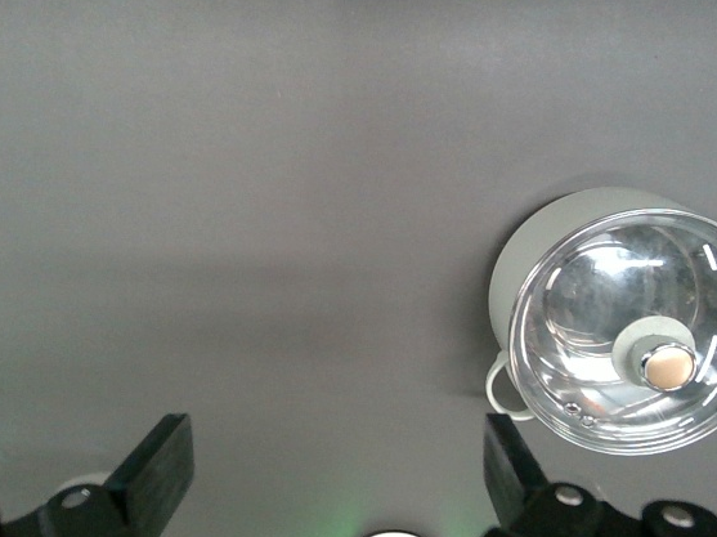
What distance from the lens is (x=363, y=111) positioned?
0.553 m

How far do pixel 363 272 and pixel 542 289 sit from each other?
20.6cm

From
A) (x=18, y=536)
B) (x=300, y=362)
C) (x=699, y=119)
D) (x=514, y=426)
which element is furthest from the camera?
(x=300, y=362)

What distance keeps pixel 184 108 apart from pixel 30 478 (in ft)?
1.970

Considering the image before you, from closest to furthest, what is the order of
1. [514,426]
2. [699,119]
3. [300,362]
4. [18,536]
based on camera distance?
[18,536], [514,426], [699,119], [300,362]

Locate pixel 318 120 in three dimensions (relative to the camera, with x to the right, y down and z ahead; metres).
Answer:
(-0.045, -0.168, 0.560)

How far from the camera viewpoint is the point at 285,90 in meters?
0.554

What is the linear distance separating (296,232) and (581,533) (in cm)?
52.7

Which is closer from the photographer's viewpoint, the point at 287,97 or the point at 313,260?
the point at 287,97

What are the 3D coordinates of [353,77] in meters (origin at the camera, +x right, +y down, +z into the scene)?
(-0.006, -0.210, 0.543)

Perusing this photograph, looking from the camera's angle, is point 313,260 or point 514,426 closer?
point 514,426

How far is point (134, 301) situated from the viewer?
647mm

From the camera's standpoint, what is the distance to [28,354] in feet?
2.244

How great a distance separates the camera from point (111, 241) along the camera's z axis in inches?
24.62

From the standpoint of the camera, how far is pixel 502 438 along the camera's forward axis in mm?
133

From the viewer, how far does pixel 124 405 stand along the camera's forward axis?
27.29 inches

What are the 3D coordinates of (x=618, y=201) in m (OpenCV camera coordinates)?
(0.254, -0.065, 0.480)

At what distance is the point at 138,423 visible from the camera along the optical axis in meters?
0.700

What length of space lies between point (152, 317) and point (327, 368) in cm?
23.8

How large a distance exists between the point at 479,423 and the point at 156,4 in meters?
0.632

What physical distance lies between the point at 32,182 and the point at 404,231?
464mm

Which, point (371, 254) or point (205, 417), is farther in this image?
point (205, 417)

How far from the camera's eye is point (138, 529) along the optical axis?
0.119 meters
